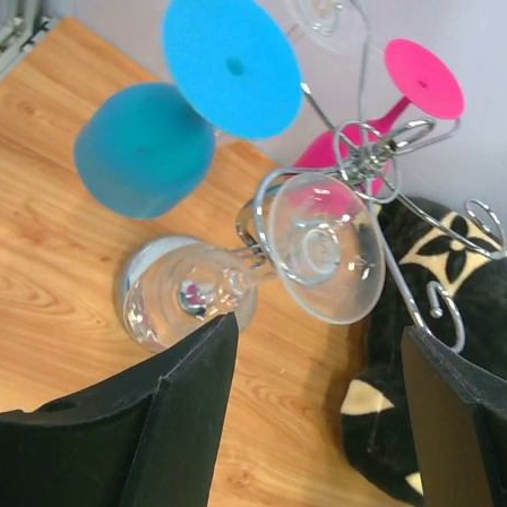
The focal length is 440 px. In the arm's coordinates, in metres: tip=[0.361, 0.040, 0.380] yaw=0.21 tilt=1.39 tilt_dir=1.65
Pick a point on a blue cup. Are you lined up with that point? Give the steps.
Blue cup: at (146, 147)
Going straight down, the gripper lands at: (91, 433)
Error right in the picture ≈ -0.052 m (as if seen from straight overhead; perspective puts the point's pixel right of the landing spot)
Error up in the picture ≈ 0.131 m
Picture right, in the arm's axes = (cos(yaw), sin(yaw)) = (cos(0.21), sin(0.21)) = (0.978, 0.208)
Picture up, in the arm's axes = (-sin(yaw), cos(yaw)) = (-0.208, 0.978)
Move = error right · picture right + error up · picture up = -0.052 · (0.978, 0.208) + 0.131 · (-0.208, 0.978) = (-0.078, 0.117) m
New position = tip + move = (0.361, 0.040) + (-0.078, 0.117) = (0.283, 0.157) m
Length of the move = √((-0.078)² + 0.117²) = 0.141 m
Lined up (within 0.02 m)? 0.141 ≥ 0.02, so no
